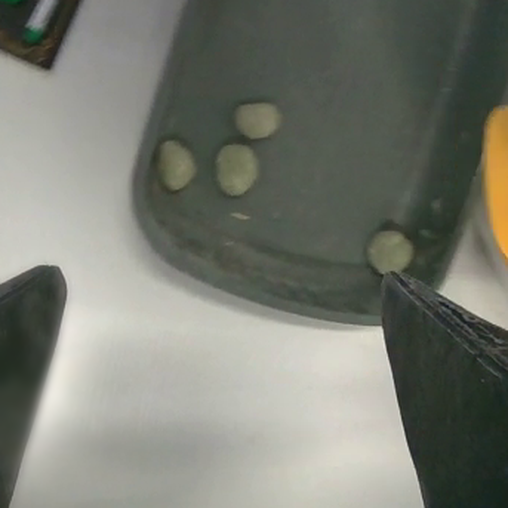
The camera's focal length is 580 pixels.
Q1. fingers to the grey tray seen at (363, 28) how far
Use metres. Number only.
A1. 0.373

